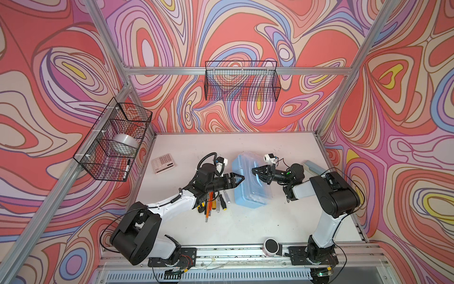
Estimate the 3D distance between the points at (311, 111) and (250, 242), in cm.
89.7
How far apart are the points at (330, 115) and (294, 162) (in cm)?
40.9
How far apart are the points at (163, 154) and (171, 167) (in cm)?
13.8
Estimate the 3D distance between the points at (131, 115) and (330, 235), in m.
1.109
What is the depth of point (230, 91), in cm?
104.9
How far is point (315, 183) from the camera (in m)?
0.562
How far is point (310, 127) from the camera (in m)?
1.272
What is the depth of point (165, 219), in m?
0.504
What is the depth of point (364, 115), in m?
0.858
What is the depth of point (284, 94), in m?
1.056
